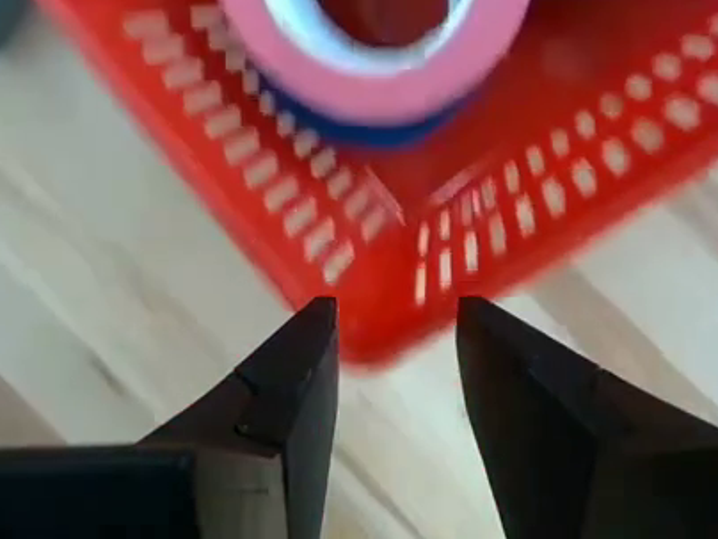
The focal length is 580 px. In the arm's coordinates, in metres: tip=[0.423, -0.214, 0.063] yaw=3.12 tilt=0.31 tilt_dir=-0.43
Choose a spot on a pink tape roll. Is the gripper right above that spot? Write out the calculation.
Pink tape roll: pixel (349, 6)
Spot straight below the gripper: (416, 290)
Offset right in the picture ≈ -0.026 m
Offset up in the picture ≈ 0.062 m
Picture right, in the arm's axes = (cos(yaw), sin(yaw)) = (cos(3.12), sin(3.12)) = (-1.000, 0.022)
Picture up, in the arm's axes = (-sin(yaw), cos(yaw)) = (-0.022, -1.000)
Move = offset right × picture right + offset up × picture up = -0.026 × (-1.000, 0.022) + 0.062 × (-0.022, -1.000) = (0.025, -0.063) m
Target = tip + move = (0.423, -0.214) + (0.025, -0.063) = (0.448, -0.277) m
Distance to move = √(0.025² + (-0.063)²) = 0.068 m
Lined up (within 0.02 m)? 0.068 ≥ 0.02, so no
